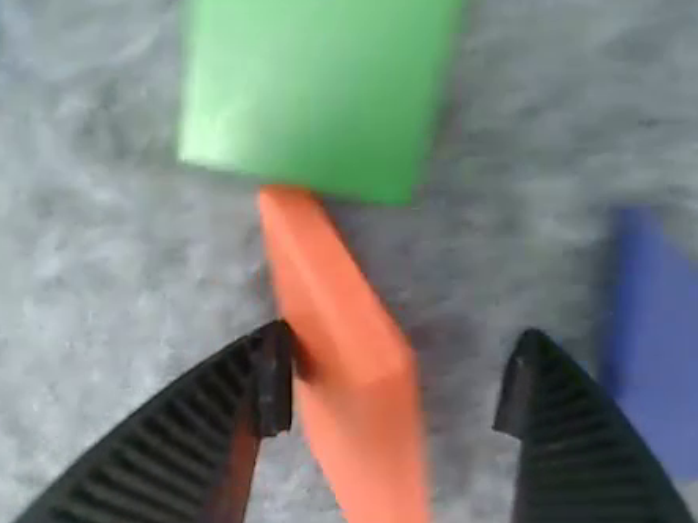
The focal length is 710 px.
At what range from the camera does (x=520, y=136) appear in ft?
0.356

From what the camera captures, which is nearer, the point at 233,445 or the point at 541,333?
the point at 233,445

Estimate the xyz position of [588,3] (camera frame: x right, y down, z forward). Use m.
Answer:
(0.034, -0.037, 0.101)

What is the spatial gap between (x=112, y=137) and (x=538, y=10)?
0.067m

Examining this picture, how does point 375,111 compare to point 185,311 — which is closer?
point 375,111

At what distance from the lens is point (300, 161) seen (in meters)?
0.104

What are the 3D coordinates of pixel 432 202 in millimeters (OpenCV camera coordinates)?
(13, -9, 113)

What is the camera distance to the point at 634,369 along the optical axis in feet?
0.372

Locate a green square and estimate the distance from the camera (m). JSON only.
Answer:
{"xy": [312, 59], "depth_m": 0.098}

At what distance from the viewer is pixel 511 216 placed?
0.113 metres

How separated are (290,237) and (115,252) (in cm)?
3.2

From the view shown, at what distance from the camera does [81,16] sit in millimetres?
104

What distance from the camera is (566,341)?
12.1 cm

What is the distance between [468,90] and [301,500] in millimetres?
81

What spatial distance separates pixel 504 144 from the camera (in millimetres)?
109

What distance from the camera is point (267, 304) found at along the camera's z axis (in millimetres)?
121
